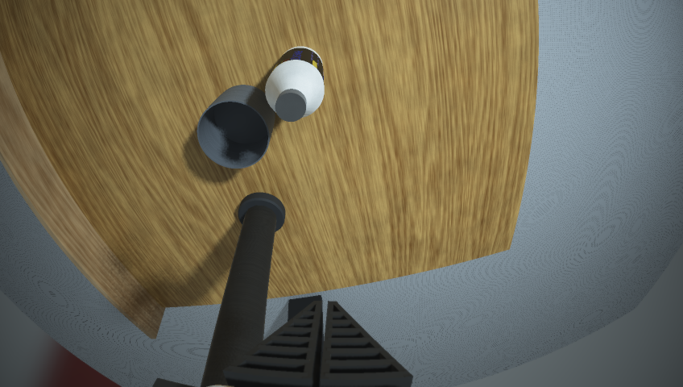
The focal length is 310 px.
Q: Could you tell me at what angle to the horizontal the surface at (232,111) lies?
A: ~0 deg
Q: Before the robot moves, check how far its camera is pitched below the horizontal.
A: ~53 deg
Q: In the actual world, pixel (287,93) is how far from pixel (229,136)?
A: ~23.5 cm
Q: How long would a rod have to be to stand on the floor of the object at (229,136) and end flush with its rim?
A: ~7.2 cm
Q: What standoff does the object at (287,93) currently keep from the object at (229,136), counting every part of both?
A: ~3.1 cm
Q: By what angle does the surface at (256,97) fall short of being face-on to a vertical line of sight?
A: ~89 deg
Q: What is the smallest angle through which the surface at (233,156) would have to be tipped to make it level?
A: ~89 deg
